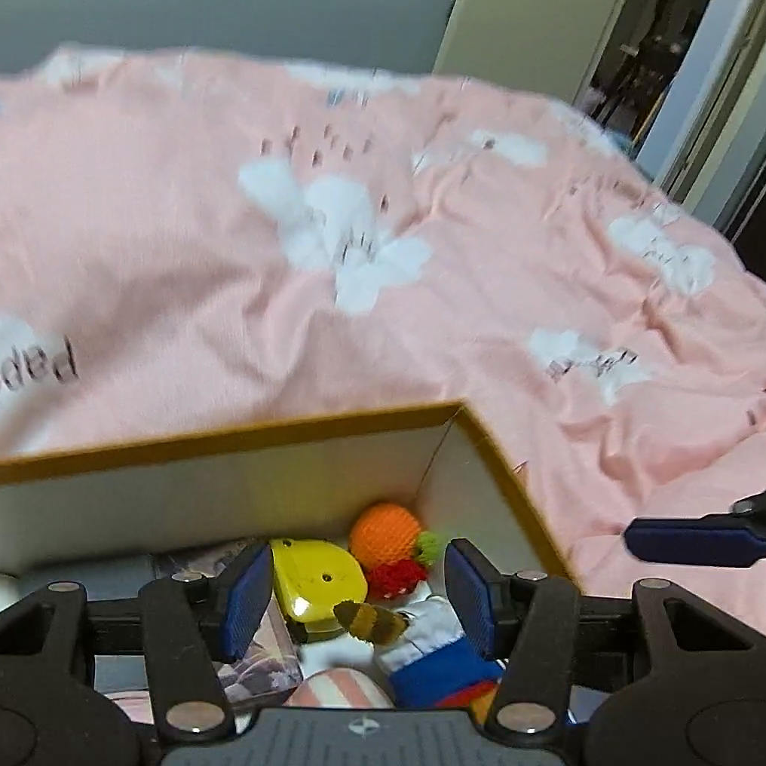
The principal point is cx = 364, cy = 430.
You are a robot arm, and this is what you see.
Estimate where the orange crocheted ball is relative to the camera in 3D, returning x, y, z in cm with axes x right, y forward, z up.

[1.2, 30.5, -6.6]

